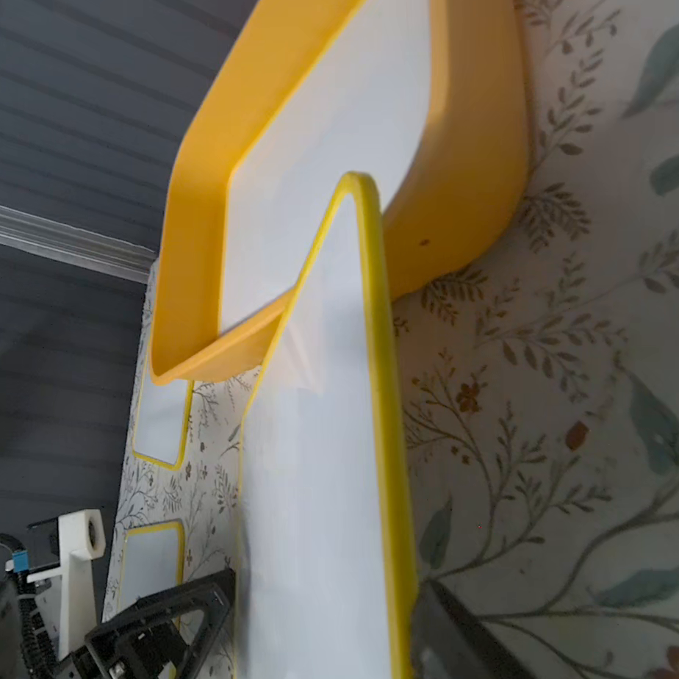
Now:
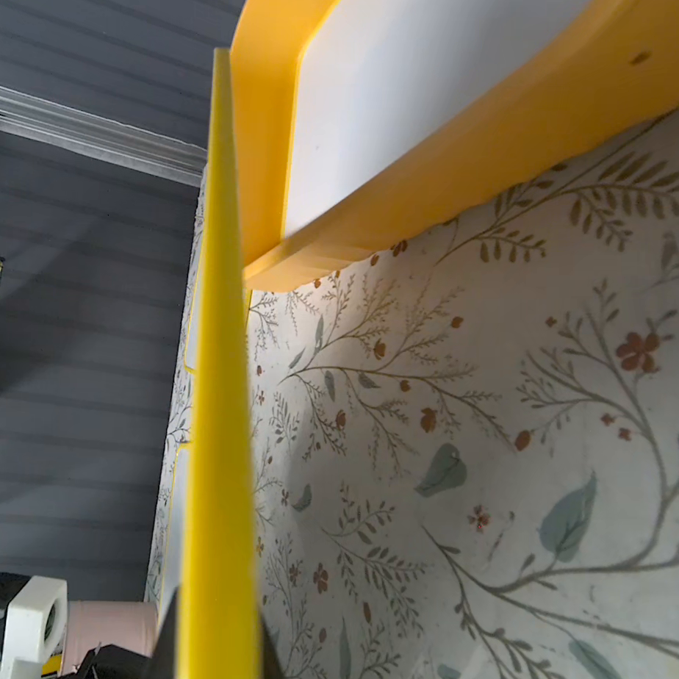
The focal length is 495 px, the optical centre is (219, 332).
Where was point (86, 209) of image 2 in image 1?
[38, 304]
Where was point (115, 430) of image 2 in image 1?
hidden
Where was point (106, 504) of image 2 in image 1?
hidden
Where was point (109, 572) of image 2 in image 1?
out of view
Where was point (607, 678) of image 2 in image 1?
hidden
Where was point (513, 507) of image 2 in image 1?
hidden
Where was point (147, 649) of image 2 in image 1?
on the gripper
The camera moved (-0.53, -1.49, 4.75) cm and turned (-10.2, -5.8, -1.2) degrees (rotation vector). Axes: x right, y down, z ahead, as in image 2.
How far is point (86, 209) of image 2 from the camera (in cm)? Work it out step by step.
In image 1: (38, 304)
Lens distortion: small, but non-square pixels can throw off triangulation
Depth ≈ 77.1 cm
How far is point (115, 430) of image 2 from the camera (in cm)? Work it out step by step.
In image 1: hidden, so can't triangulate
Depth ≈ 76.1 cm
